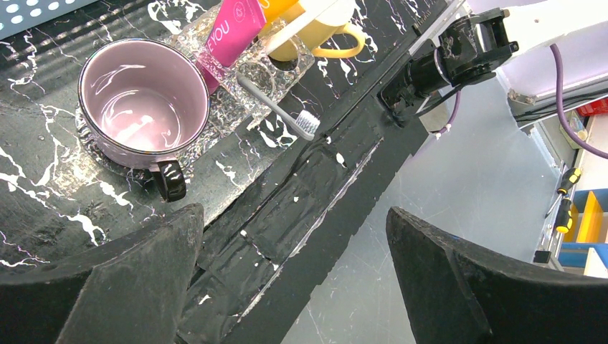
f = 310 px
1. Is the yellow mug at (332, 24) leftward or rightward of the gripper?
right
2. Forward distance along the gripper's pointing direction, fingertips to the yellow mug at (332, 24)?
0.230 metres
